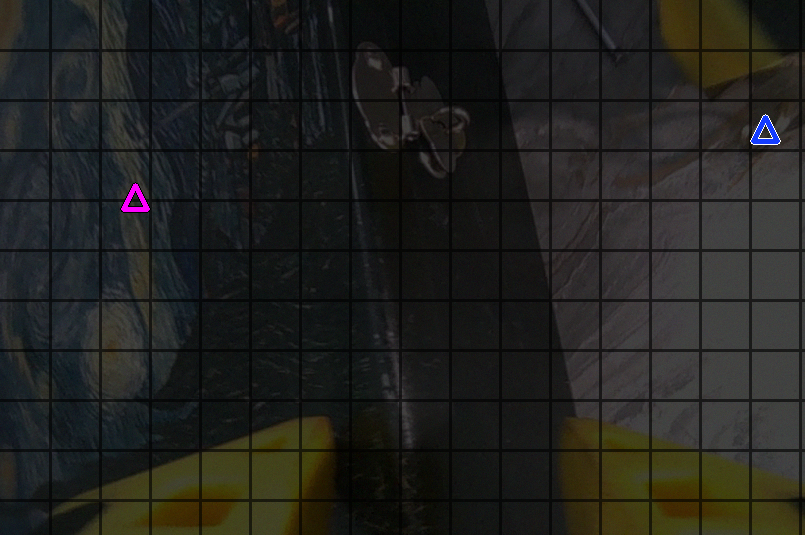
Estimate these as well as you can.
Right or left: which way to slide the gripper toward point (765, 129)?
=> right
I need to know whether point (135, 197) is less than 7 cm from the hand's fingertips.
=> no
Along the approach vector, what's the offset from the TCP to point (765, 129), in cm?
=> 6.6 cm
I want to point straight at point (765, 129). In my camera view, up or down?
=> up
